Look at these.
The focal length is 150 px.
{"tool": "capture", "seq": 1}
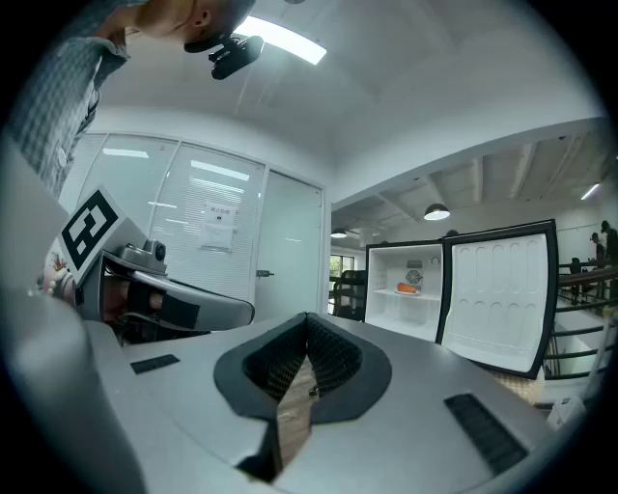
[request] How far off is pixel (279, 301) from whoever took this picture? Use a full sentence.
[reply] Relative to the camera, pixel (279, 301) sits at a depth of 1.67 m.
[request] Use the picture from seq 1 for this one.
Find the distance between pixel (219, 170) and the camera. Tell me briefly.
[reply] Pixel (219, 170) appears at a camera distance of 1.40 m.
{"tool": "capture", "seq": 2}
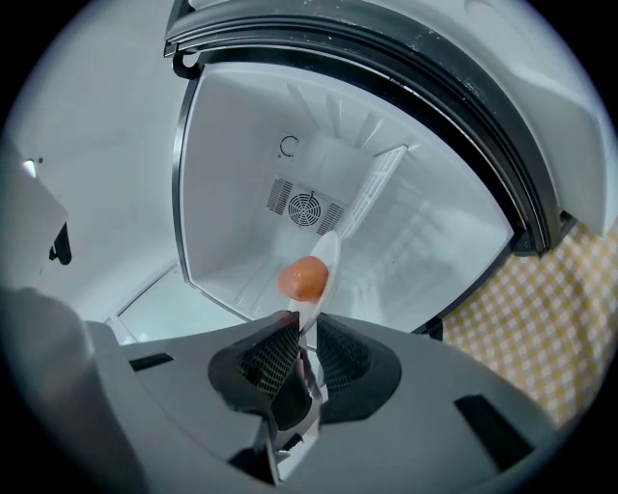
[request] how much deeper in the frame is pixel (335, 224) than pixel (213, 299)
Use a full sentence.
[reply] Along the optical axis, pixel (335, 224) lies beyond pixel (213, 299) by 0.08 m.
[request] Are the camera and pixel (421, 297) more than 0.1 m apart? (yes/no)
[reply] Yes
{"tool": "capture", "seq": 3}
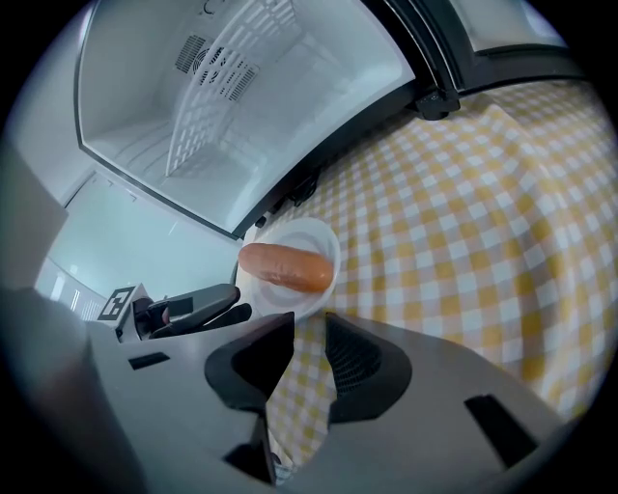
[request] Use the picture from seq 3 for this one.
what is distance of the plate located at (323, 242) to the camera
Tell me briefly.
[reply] The depth of the plate located at (323, 242) is 0.15 m.
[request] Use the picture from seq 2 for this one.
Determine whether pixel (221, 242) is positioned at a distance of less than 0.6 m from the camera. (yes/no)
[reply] Yes
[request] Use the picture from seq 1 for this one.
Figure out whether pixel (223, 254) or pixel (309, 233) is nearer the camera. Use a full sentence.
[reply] The nearer to the camera, of pixel (309, 233) and pixel (223, 254), is pixel (223, 254).
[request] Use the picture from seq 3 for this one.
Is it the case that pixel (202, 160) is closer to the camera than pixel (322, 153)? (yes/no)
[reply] No
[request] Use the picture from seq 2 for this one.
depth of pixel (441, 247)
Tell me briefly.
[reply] Looking through the camera, pixel (441, 247) is about 0.20 m away.
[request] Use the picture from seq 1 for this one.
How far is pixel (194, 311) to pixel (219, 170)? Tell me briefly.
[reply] Between pixel (194, 311) and pixel (219, 170), the distance is 1.83 m.
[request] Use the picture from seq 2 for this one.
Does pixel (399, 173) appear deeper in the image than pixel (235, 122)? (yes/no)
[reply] Yes
